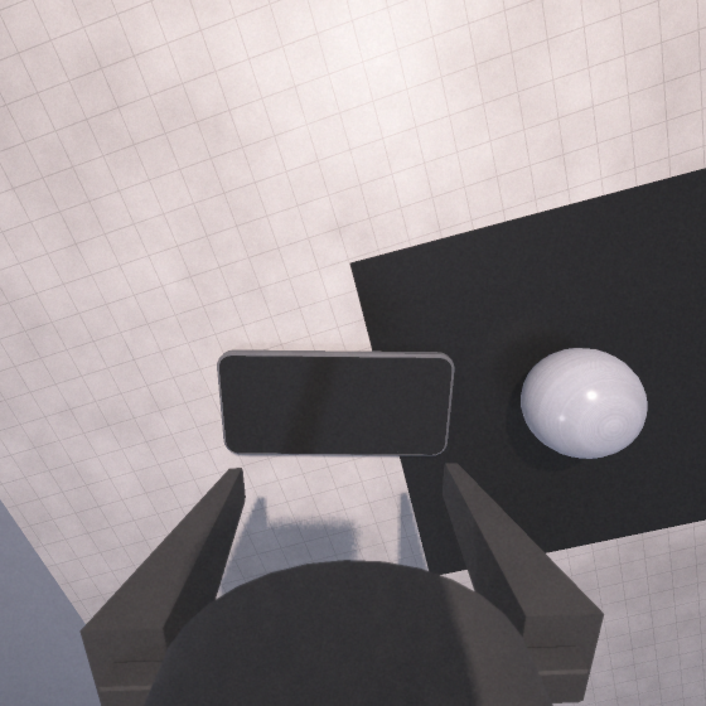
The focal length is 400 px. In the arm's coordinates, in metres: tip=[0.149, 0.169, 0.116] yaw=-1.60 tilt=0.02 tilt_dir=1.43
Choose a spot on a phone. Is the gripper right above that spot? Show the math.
Phone: at (335, 402)
Where the gripper would land: (346, 384)
Error right in the image ≈ -0.007 m
Error up in the image ≈ -0.013 m
Image right, in the arm's axes = (cos(yaw), sin(yaw)) = (cos(-1.60), sin(-1.60)) = (-0.029, -1.000)
Image up, in the arm's axes = (-sin(yaw), cos(yaw)) = (1.000, -0.029)
Move = error right · image right + error up · image up = -0.007 · (-0.029, -1.000) + (-0.013) · (1.000, -0.029) = (-0.013, 0.007) m
Goal = tip + move = (0.149, 0.169) + (-0.013, 0.007) = (0.136, 0.176) m
Distance to move = √((-0.013)² + 0.007²) = 0.015 m
Lined up (within 0.02 m)? 0.015 < 0.02, so yes
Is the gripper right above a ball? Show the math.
Ball: at (584, 402)
Where the gripper would land: (346, 384)
Error right in the image ≈ 0.127 m
Error up in the image ≈ 0.010 m (measured parallel to the ground, though from here the point appears below the landing spot)
Image right, in the arm's axes = (cos(yaw), sin(yaw)) = (cos(-1.60), sin(-1.60)) = (-0.029, -1.000)
Image up, in the arm's axes = (-sin(yaw), cos(yaw)) = (1.000, -0.029)
Move = error right · image right + error up · image up = 0.127 · (-0.029, -1.000) + 0.010 · (1.000, -0.029) = (0.006, -0.127) m
Goal = tip + move = (0.149, 0.169) + (0.006, -0.127) = (0.155, 0.042) m
Distance to move = √(0.006² + (-0.127)²) = 0.127 m
Lined up (within 0.02 m)? 0.127 ≥ 0.02, so no
